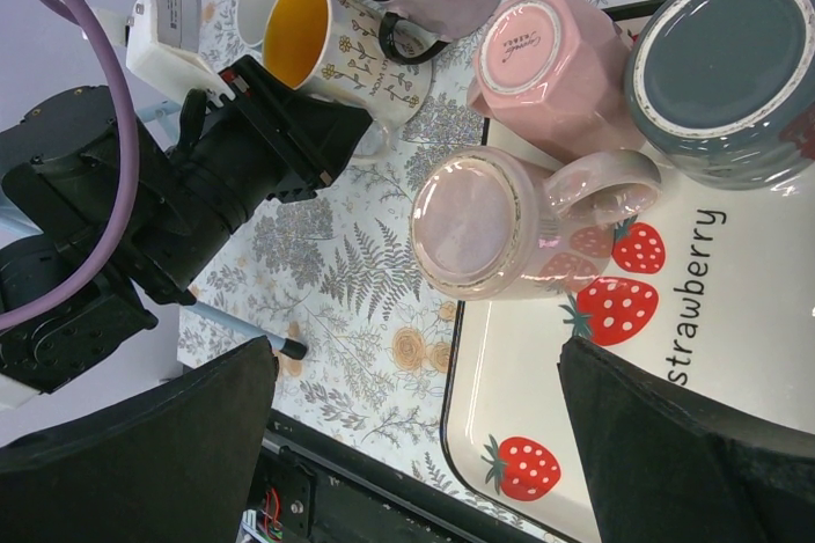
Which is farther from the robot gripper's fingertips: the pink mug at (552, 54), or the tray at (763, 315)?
tray

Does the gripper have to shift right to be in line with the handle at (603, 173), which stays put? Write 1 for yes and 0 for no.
1

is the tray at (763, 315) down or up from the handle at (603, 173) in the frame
down

